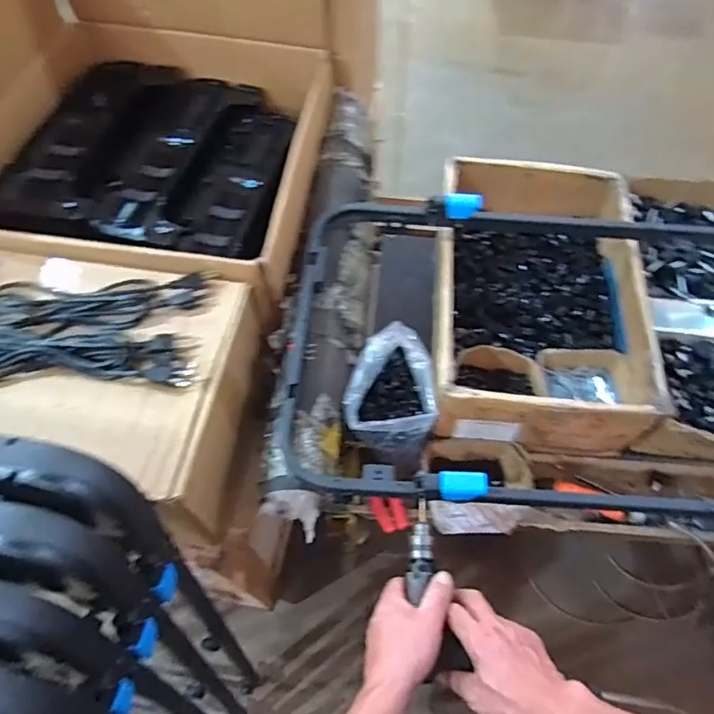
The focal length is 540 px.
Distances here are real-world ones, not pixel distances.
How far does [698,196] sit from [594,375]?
528mm

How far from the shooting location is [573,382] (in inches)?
37.74

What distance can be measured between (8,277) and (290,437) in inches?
19.99

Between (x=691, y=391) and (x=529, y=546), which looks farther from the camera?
(x=529, y=546)

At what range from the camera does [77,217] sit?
90.5 cm

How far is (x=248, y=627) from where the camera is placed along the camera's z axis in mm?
1354

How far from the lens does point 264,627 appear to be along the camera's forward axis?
1.371 meters

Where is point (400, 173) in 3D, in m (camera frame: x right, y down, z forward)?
(0.194, -0.759, 2.278)

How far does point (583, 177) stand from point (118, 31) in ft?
3.198

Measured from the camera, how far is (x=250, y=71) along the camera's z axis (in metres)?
1.161

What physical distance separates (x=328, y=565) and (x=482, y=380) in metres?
0.786

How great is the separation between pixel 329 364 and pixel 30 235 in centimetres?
50.3

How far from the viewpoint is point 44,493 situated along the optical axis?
553 millimetres

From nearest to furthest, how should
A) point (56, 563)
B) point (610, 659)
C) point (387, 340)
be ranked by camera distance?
point (56, 563) → point (387, 340) → point (610, 659)

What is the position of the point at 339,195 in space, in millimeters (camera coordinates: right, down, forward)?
(-27, -300, 1029)

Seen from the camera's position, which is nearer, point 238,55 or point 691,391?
point 691,391

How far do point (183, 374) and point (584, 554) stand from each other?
1179 mm

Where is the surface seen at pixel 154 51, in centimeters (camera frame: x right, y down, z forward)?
(-40.7, -62.4, 116.1)

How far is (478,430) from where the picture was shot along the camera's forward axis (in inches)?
34.73

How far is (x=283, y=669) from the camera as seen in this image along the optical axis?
1.362 meters

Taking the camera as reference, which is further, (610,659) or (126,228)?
(610,659)

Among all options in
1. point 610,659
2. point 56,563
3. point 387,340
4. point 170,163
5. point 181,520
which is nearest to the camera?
point 56,563

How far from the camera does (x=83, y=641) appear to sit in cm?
57.2
